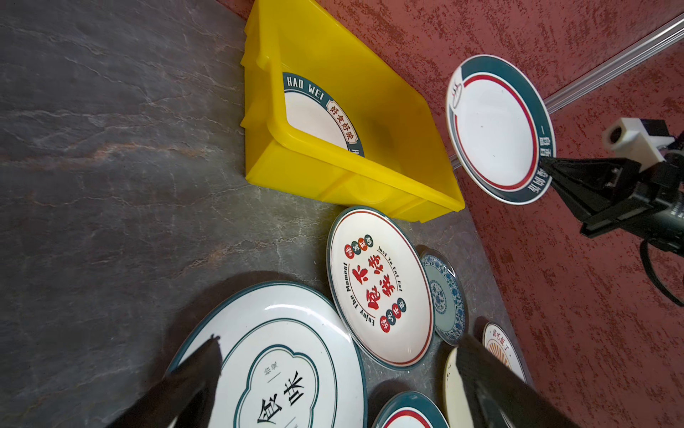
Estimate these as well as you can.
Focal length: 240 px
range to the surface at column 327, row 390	9.1 in
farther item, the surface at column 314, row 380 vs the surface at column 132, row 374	the surface at column 314, row 380
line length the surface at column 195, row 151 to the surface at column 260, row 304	6.1 in
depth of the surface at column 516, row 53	21.0 in
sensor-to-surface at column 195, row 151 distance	9.5 in
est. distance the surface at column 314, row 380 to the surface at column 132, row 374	5.5 in
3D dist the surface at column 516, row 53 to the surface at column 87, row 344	30.9 in
